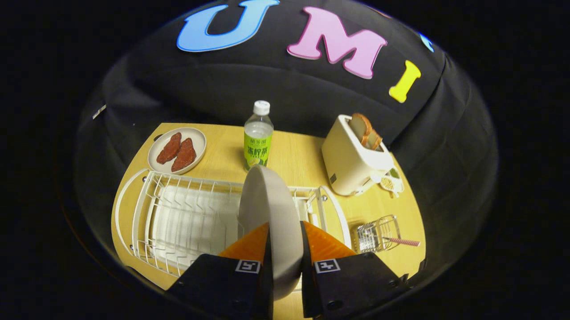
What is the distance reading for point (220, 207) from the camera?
0.927 ft

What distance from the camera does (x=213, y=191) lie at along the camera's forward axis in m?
0.30

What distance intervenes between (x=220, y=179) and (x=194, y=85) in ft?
1.32

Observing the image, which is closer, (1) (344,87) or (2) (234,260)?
(2) (234,260)

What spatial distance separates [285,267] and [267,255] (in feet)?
0.05

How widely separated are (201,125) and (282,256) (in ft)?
1.82

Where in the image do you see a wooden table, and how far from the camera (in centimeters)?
(298, 160), 45.0 centimeters

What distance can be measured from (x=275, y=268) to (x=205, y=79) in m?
0.57

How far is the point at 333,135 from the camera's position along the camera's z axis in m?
0.41

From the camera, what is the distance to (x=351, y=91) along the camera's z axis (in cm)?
47.0

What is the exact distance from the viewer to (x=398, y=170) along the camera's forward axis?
1.876 ft

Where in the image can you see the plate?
(271, 214)

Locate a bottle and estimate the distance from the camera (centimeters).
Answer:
(258, 138), 27.6 centimeters

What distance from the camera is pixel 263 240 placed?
3.83 inches

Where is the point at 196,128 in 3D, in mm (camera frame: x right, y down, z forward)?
(-337, -157, 439)

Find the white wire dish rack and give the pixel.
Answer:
(187, 217)

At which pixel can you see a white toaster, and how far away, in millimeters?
(352, 162), 315 millimeters

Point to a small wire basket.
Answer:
[377,233]

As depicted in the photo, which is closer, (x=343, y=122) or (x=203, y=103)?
(x=343, y=122)

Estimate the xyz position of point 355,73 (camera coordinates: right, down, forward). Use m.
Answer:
(0.247, -0.398, 0.396)

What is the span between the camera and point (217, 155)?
0.39m

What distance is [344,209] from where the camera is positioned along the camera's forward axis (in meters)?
0.37

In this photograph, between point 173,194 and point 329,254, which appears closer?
point 329,254
